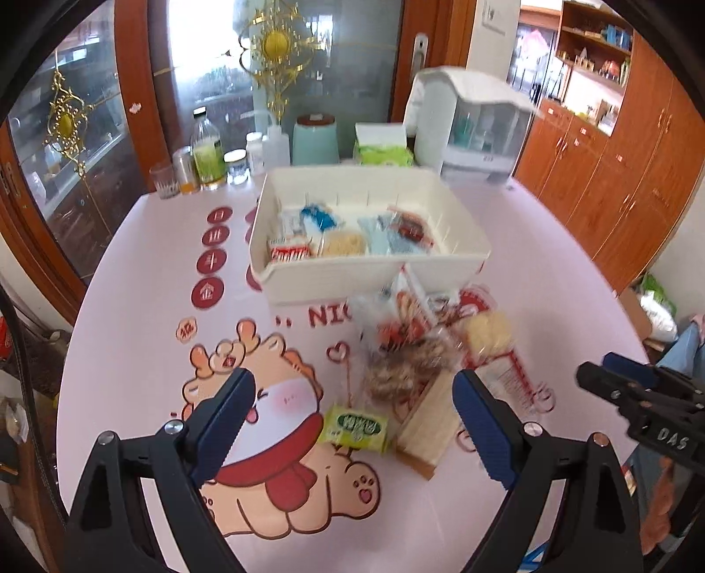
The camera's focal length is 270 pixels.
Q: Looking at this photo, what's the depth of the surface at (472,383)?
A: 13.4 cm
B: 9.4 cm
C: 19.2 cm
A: B: 9.4 cm
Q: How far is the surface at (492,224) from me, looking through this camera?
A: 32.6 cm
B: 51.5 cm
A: B: 51.5 cm
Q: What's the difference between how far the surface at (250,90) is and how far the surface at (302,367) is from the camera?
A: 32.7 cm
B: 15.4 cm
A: B: 15.4 cm
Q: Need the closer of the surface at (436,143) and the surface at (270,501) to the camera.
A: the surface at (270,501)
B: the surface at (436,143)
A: A: the surface at (270,501)
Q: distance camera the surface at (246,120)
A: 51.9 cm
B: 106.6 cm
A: A: 51.9 cm
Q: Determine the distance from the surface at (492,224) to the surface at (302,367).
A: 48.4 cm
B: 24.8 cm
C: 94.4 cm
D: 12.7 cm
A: A: 48.4 cm
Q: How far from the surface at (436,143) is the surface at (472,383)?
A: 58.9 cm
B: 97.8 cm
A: A: 58.9 cm
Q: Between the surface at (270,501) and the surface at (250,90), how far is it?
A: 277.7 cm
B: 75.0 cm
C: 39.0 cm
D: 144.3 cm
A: B: 75.0 cm
